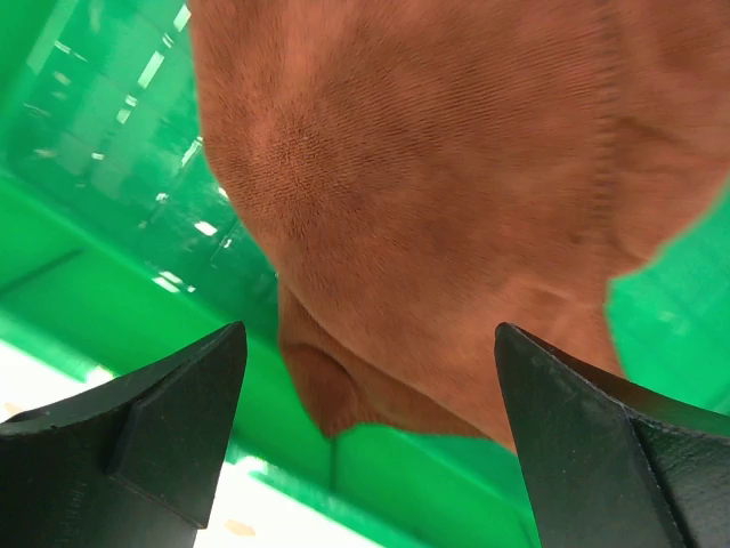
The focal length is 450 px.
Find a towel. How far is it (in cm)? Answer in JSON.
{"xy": [445, 170], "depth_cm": 15.9}
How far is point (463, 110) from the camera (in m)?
0.150
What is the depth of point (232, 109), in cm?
14.9
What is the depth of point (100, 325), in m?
0.146
